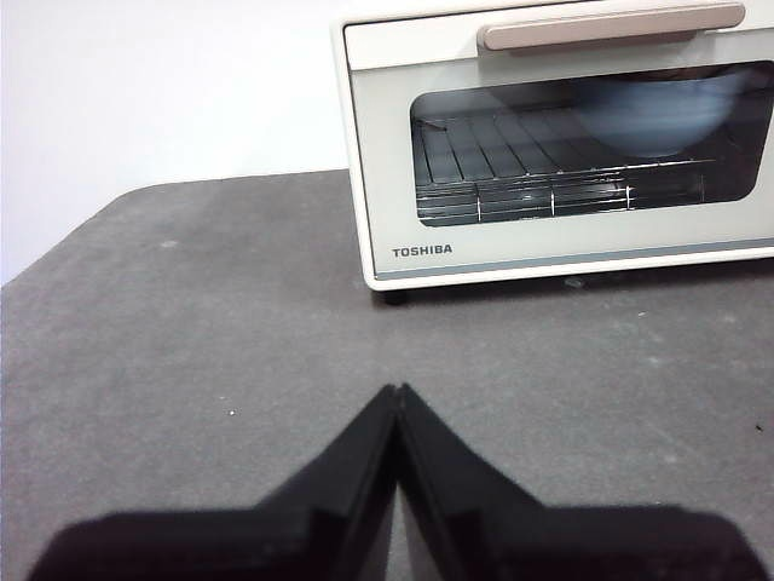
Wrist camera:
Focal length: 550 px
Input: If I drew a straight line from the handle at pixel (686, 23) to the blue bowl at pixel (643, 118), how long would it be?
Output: 0.062 meters
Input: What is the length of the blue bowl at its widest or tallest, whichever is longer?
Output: 0.091 meters
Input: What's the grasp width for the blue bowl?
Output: 0.046 meters
